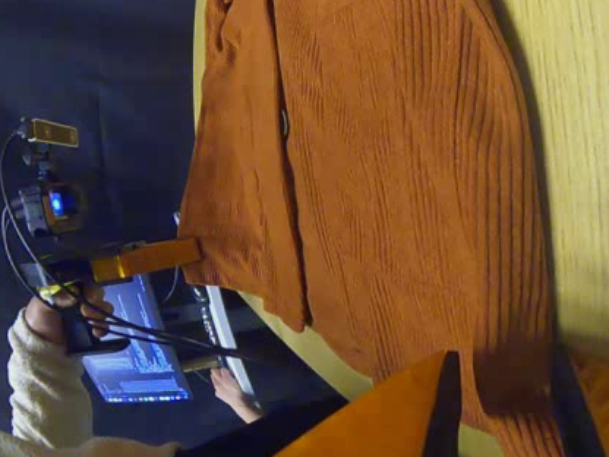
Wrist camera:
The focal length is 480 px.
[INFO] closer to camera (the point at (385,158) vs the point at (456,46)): point at (456,46)
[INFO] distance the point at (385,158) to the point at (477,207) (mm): 69
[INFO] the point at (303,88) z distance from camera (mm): 258
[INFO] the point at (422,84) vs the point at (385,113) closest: point at (422,84)
